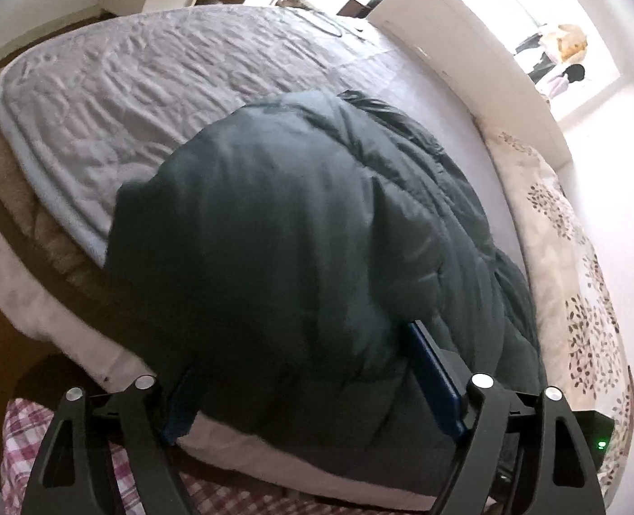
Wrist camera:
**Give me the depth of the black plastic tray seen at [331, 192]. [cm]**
Black plastic tray not found

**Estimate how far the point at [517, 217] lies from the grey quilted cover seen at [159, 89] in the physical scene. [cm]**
107.9 cm

